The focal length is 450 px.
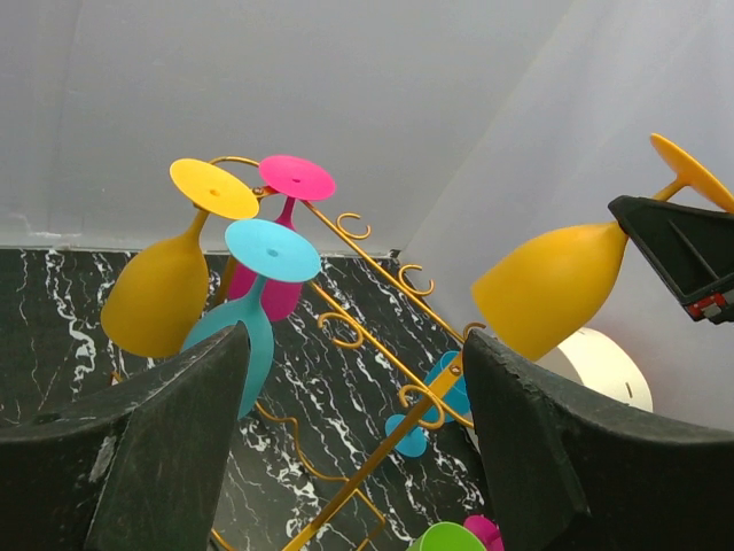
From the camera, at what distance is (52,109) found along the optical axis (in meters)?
0.578

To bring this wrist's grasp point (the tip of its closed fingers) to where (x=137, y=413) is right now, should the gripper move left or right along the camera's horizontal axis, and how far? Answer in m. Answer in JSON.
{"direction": "left", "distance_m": 0.037}

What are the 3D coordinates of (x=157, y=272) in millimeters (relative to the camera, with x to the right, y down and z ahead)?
(-169, -5, 376)

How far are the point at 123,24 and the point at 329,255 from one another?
0.576m

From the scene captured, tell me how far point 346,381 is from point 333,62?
0.525 metres

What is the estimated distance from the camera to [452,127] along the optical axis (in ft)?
3.136

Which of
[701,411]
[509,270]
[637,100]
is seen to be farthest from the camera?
[637,100]

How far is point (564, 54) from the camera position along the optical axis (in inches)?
33.82

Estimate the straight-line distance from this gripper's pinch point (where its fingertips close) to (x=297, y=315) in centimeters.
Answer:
67.7

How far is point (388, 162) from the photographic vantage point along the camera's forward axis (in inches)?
37.12

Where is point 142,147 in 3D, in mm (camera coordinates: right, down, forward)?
(-324, -197, 670)

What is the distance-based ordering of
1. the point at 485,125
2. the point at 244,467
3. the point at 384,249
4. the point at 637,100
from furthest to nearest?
1. the point at 384,249
2. the point at 485,125
3. the point at 637,100
4. the point at 244,467

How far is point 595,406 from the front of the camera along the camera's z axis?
0.081 m

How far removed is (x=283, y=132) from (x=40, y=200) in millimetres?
383

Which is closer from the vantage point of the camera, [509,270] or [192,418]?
[192,418]

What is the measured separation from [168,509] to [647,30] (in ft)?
3.132

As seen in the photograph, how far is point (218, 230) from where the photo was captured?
837 millimetres

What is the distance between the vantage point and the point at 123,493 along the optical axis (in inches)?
2.85

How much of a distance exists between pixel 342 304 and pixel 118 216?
1.397 ft

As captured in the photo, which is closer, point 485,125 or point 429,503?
point 429,503

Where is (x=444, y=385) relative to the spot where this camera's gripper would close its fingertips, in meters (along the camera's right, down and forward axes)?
(0.063, 0.057, 0.171)

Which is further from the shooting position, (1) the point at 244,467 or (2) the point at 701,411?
(2) the point at 701,411

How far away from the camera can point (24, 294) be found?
592 mm

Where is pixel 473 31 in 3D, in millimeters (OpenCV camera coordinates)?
(208, -448, 808)

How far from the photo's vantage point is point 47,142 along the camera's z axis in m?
0.600

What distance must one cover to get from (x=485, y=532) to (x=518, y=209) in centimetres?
60.7

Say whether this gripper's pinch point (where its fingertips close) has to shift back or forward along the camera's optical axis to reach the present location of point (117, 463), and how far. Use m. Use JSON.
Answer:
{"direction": "back", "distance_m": 0.079}
